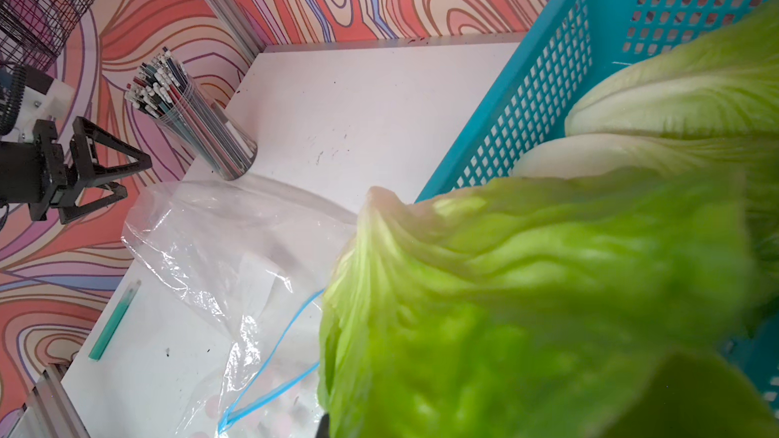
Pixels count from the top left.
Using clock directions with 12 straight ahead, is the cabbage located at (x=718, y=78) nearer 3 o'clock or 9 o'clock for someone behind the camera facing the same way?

3 o'clock.

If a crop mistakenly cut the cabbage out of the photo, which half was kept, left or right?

Left.

